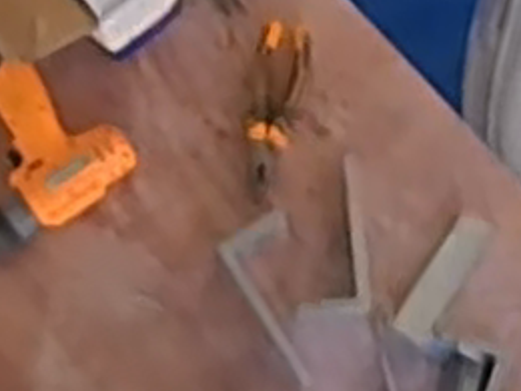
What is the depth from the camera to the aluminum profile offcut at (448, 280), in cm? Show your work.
Edges: (477, 218), (408, 338)
Actual size across the view ≈ 14.1 cm
Apparent size = sqrt((477 - 408)^2 + (338 - 218)^2) = 138 px
Focal length ≈ 1490 px
Depth = focal length * actual size / apparent size = 1490 * 14.1 / 138 = 152.2 cm
